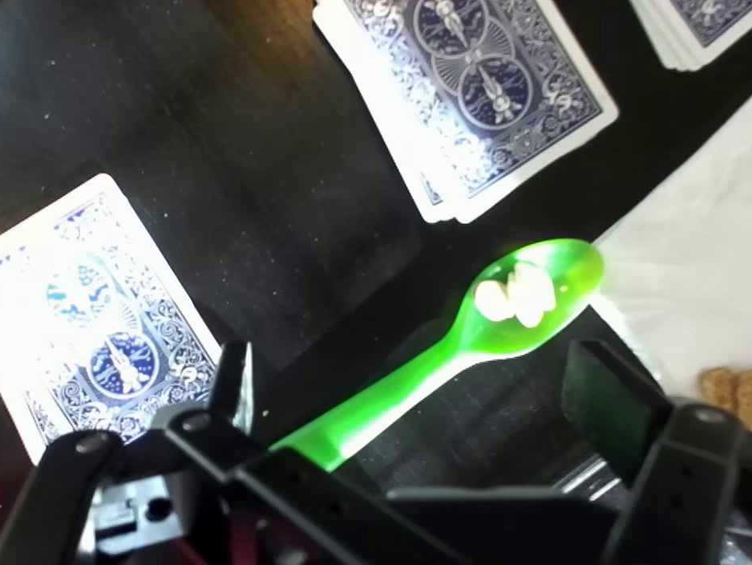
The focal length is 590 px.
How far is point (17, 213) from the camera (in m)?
0.20
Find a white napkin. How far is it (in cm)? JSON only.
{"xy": [702, 302], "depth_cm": 21.1}
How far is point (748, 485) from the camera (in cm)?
10.8
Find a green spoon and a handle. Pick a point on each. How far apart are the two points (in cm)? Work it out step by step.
Green spoon: at (481, 339), depth ≈ 19.9 cm
Handle: at (328, 440), depth ≈ 20.5 cm
Offset in the image plane ≈ 6.3 cm
Depth offset = 20.5 - 19.9 = 0.6 cm
Total distance = √(offset in the image plane² + depth offset²) = √(6.3² + 0.6²) = 6.3 cm
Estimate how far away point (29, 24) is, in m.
0.20
